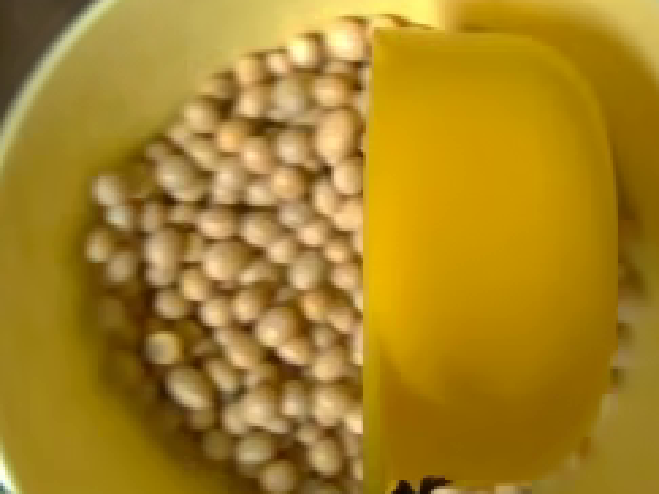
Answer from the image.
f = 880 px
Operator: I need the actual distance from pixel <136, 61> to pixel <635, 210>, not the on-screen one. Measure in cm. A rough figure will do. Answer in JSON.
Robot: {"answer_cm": 9}
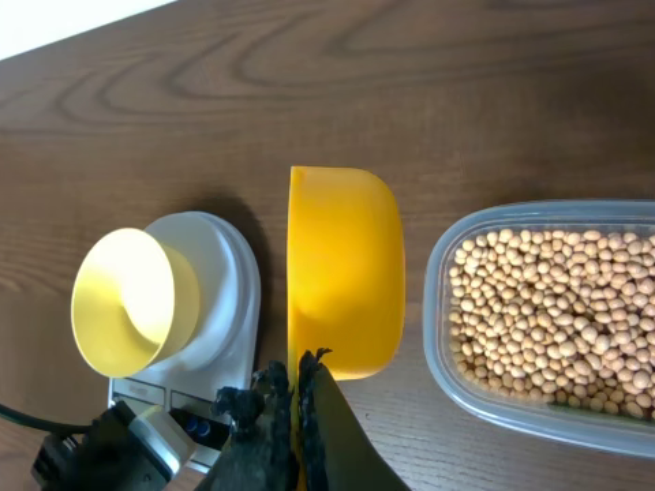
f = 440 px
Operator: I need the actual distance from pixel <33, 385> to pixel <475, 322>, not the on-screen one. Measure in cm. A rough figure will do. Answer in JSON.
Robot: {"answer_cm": 49}
